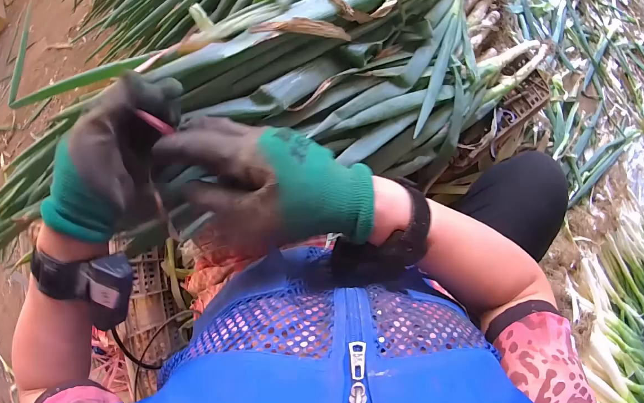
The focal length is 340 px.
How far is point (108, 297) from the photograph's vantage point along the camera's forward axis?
22.2 cm

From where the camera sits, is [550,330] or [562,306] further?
[562,306]

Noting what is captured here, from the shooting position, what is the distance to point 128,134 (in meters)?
0.274

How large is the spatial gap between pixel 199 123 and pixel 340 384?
0.735 ft

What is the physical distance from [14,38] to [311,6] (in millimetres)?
1608

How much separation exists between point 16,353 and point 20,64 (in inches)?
13.06

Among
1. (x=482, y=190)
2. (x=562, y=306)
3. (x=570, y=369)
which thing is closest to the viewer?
(x=570, y=369)

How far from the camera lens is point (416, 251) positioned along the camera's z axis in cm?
26.4

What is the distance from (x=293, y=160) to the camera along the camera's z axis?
0.778 ft

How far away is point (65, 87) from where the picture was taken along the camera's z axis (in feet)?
0.821

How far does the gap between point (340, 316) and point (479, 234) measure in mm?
143

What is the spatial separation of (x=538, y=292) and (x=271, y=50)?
35.8 cm

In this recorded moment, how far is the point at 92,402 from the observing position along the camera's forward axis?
181 millimetres

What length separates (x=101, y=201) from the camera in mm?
223

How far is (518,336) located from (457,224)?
0.108 metres

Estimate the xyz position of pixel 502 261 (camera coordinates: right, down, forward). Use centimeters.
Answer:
(15.9, 4.9, 26.7)

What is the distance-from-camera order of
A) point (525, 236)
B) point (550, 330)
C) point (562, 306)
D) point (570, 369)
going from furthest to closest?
1. point (562, 306)
2. point (525, 236)
3. point (550, 330)
4. point (570, 369)

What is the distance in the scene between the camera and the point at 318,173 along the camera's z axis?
0.243 meters

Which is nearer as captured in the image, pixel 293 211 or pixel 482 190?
pixel 293 211

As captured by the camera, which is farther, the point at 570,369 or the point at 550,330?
the point at 550,330

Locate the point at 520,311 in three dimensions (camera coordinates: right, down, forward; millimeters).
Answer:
(175, 90, 249)

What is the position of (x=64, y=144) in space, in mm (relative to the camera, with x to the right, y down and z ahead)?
(-192, -48, 203)

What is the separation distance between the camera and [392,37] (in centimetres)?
46.9
